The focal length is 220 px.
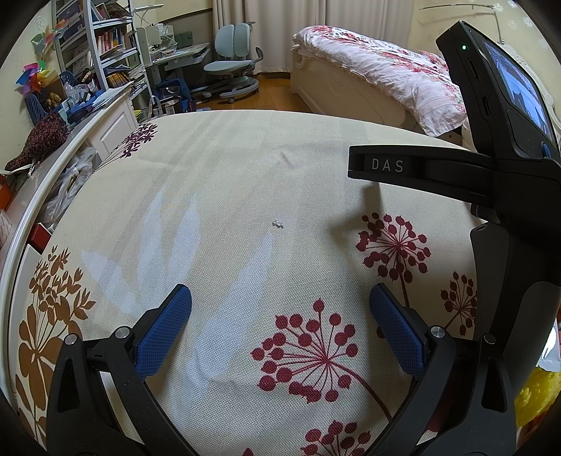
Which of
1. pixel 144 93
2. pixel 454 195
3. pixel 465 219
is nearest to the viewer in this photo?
pixel 454 195

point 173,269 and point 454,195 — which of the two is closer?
point 454,195

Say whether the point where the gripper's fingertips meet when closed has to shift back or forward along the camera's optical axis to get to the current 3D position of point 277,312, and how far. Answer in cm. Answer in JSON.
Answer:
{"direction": "back", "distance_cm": 2.6}

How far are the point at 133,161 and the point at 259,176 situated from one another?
0.152m

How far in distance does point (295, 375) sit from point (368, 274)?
0.068 meters

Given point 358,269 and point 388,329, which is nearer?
point 388,329

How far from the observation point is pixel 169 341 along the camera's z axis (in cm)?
7.7

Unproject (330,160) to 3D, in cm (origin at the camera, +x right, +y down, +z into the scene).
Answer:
(4.2, -5.7, 17.7)

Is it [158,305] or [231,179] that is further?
[231,179]

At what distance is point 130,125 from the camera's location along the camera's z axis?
2.552ft

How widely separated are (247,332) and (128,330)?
0.058 metres

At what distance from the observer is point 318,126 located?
214 millimetres

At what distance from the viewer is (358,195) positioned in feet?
0.501

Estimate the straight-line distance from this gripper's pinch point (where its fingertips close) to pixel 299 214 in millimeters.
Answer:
46

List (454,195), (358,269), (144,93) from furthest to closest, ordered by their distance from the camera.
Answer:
(144,93) > (358,269) > (454,195)

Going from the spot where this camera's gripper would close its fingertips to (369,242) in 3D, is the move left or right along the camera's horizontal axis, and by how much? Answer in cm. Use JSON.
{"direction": "right", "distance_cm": 5.5}

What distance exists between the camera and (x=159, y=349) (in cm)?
6.8

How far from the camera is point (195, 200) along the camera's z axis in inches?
5.95

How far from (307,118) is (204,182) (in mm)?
141

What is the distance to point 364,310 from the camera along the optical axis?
0.103 meters

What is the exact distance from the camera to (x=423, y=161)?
0.246ft

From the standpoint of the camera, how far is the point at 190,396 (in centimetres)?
7.5

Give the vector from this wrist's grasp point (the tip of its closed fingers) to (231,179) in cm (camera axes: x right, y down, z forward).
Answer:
(-3.9, -7.2, 3.3)

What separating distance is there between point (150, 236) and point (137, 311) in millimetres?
54

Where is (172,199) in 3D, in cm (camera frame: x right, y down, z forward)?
(-8.4, -2.1, 15.3)

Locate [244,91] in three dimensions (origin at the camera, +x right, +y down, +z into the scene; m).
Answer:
(-0.344, -1.283, 1.741)

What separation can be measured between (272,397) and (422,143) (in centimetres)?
27.8
